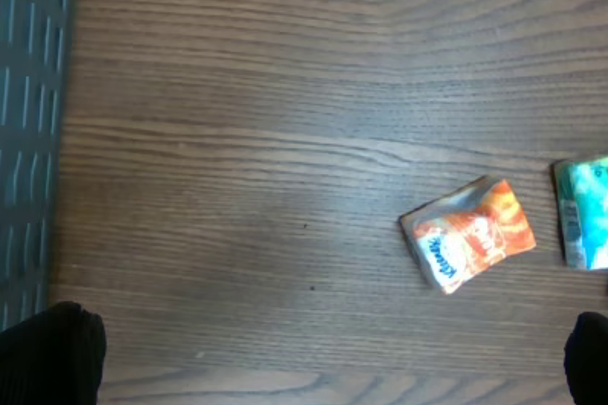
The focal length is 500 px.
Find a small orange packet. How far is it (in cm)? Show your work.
Location: (469, 230)
Opposite edges: (416, 259), (521, 207)
Apparent size = √((521 − 416)² + (259 − 207)²) = 117 px
True size ≈ 7.7 cm
Distance from the camera = focal length × true size / apparent size = 500 × 7.7 / 117 = 32.9 cm
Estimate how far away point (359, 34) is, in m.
0.348
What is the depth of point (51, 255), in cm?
31.8
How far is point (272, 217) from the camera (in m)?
0.337
